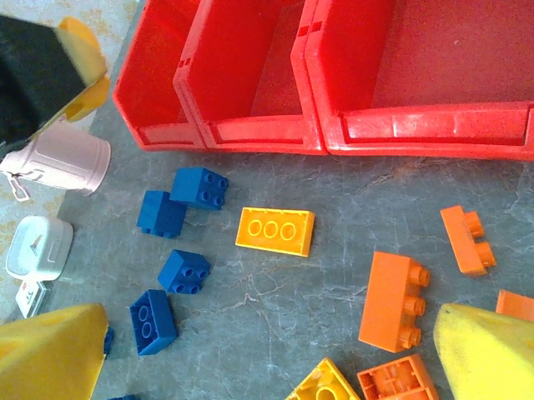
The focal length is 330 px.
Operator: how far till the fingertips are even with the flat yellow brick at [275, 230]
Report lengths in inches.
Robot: 5.7
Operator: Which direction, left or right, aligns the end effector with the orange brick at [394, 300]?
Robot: right
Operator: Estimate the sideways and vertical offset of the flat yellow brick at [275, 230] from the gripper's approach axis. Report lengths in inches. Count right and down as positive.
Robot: [0.1, 2.3]
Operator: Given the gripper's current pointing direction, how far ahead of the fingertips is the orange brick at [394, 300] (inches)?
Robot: 2.3
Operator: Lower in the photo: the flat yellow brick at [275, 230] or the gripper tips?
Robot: the gripper tips
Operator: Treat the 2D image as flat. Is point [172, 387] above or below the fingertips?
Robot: below
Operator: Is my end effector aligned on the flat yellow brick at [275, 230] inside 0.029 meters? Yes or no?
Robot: no
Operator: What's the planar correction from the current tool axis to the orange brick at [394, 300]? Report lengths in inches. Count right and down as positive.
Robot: [2.5, 1.9]
